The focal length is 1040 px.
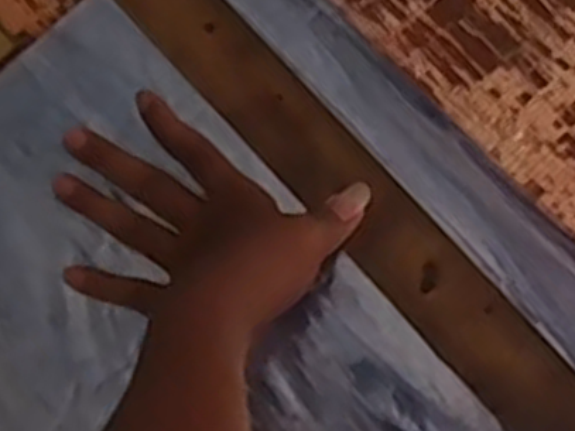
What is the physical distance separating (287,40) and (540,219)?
0.580ft

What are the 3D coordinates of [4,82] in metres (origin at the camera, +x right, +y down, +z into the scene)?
(-0.162, -0.077, 0.607)

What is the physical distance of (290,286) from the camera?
49.7cm

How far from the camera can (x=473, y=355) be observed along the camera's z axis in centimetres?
55.9

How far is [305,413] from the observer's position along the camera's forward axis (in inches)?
22.16

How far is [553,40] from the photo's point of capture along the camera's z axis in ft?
1.978

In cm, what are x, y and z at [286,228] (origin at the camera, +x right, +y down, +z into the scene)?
(-0.1, 0.6, 52.2)

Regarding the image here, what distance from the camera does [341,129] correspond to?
0.591 m

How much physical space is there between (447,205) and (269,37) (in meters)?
0.142

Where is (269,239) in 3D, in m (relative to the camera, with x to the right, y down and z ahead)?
(-0.009, 0.012, 0.510)

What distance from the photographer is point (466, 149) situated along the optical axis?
0.575 meters

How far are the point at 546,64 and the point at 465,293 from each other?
145mm

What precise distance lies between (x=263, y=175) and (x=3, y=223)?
148 millimetres

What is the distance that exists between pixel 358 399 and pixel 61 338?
0.539 feet

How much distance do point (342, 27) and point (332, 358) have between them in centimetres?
18.9

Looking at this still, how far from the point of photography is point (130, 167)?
58.8 cm

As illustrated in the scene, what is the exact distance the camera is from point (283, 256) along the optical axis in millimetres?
505

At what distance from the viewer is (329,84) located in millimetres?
595
